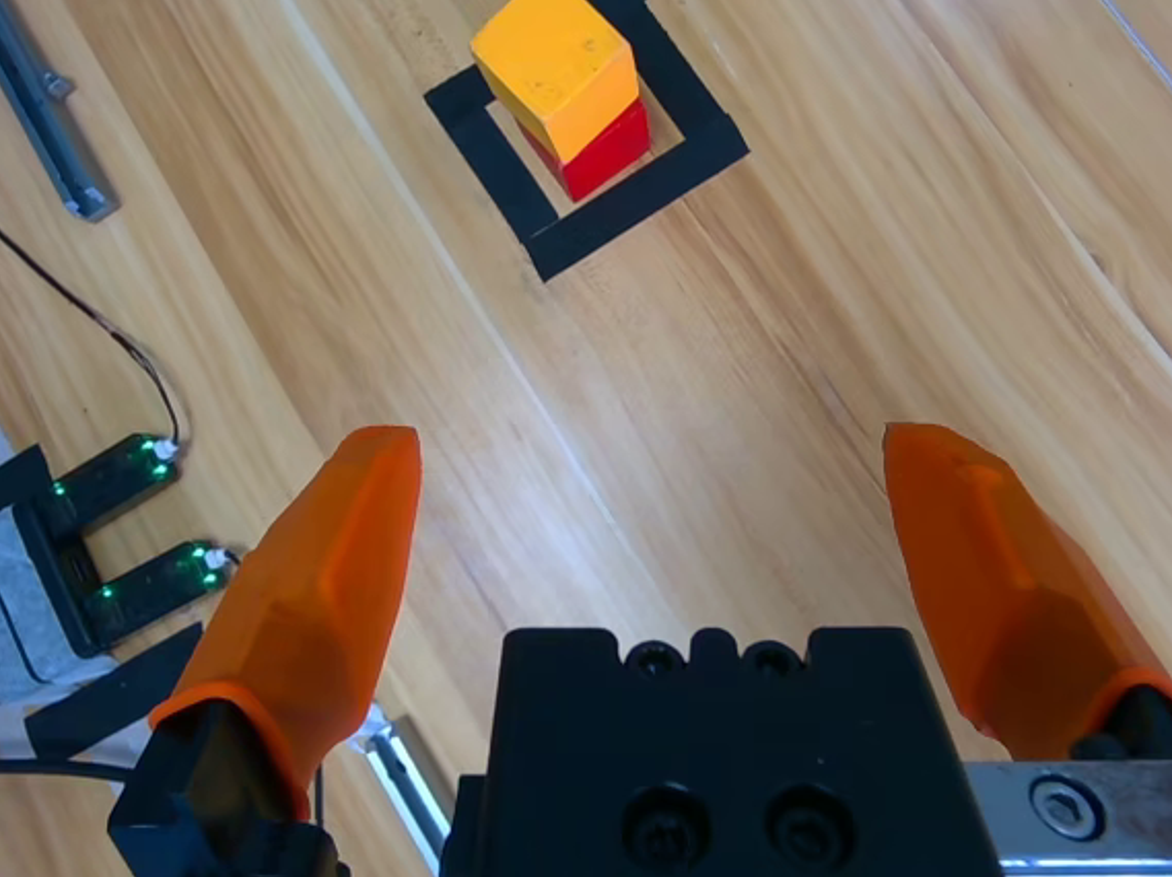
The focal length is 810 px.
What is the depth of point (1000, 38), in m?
0.331
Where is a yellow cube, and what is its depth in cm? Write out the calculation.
Location: (555, 62)
Opposite edges: (505, 9), (610, 121)
Size in the image = √((610 - 505)² + (121 - 9)²) = 154 px
Physical size ≈ 5.1 cm
Distance = focal length · physical size / size in the image = 810 · 5.1 / 154 = 26.8 cm
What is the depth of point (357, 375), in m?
0.344
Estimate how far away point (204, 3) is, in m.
0.367
